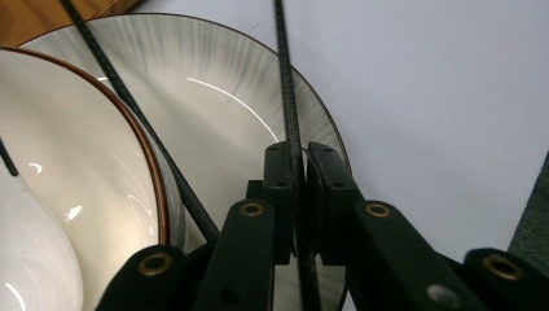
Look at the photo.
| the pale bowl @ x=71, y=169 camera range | 11.1 centimetres |
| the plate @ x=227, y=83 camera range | 14.1 centimetres |
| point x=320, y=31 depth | 17.1 centimetres |
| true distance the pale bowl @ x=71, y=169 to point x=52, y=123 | 2.5 centimetres |
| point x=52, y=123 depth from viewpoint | 9.3 centimetres |
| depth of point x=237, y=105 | 14.0 centimetres |
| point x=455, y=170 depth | 14.5 centimetres |
